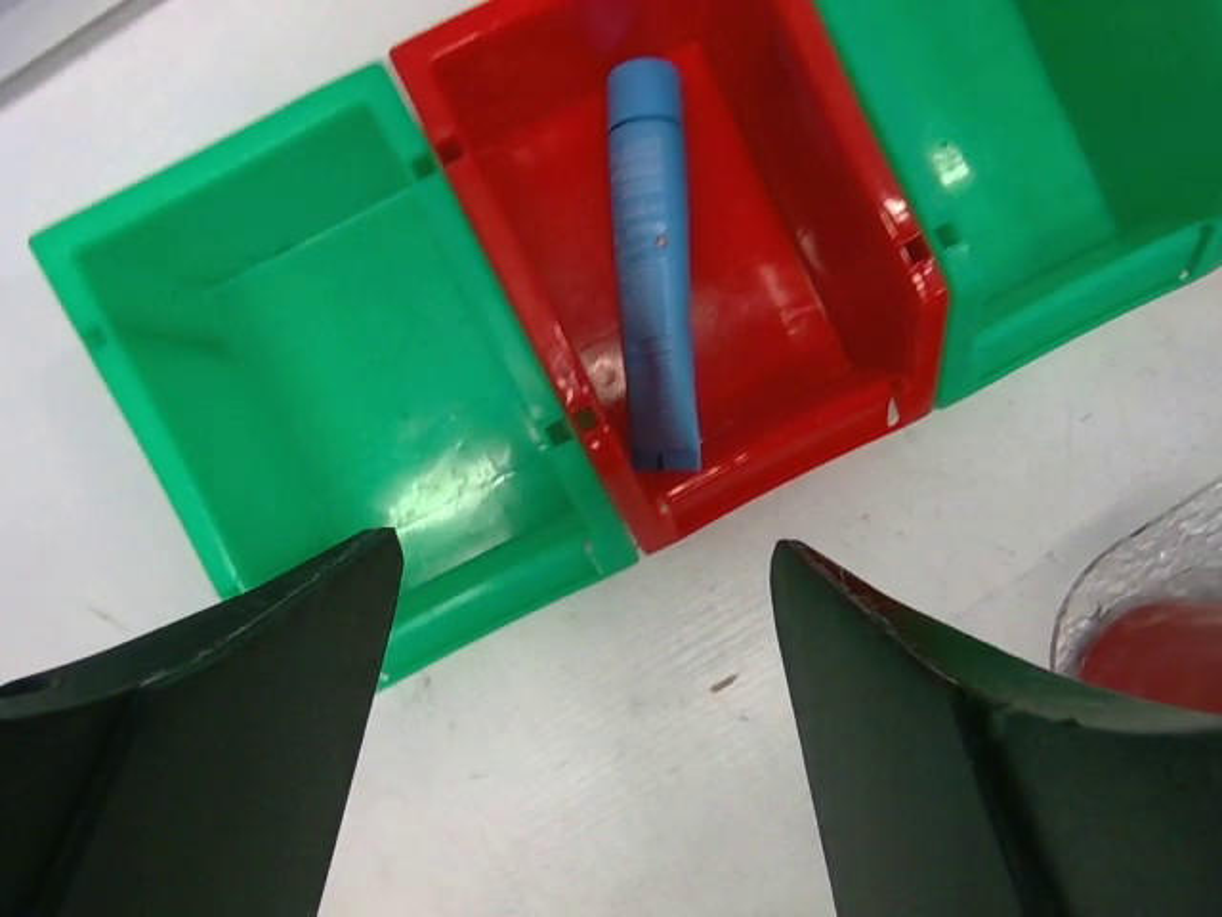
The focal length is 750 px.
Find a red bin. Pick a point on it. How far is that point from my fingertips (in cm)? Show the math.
Where the fingertips would meet: at (581, 553), depth ≈ 14.9 cm
Red bin: at (816, 277), depth ≈ 29.1 cm
Forward = object depth − fingertip depth = 29.1 − 14.9 = 14.2 cm
Right of the fingertips ≈ 8.6 cm
Down from the fingertips ≈ -9.0 cm
Straight-line distance = √(forward² + right² + down²) = √(14.2² + 8.6² + (-9.0)²) = 18.9 cm
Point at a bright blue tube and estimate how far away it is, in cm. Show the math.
Position in the image: (642, 86)
Opposite edges: (640, 59), (669, 469)
Apparent span = √((669 − 640)² + (469 − 59)²) = 411 px
Physical span ≈ 14.7 cm
Depth = focal length × physical span ÷ apparent span = 750 × 14.7 ÷ 411 = 26.8 cm
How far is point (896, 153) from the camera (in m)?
0.224
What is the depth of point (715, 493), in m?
0.269
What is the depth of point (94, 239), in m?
0.221
